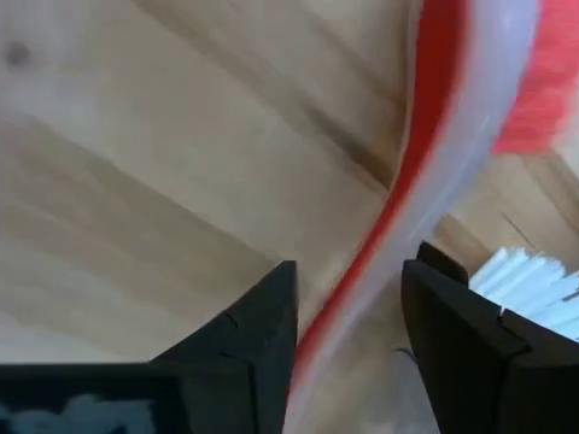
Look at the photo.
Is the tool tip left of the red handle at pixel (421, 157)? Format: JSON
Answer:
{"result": true}
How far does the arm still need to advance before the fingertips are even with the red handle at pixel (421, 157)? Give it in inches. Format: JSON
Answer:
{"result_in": 0.8}
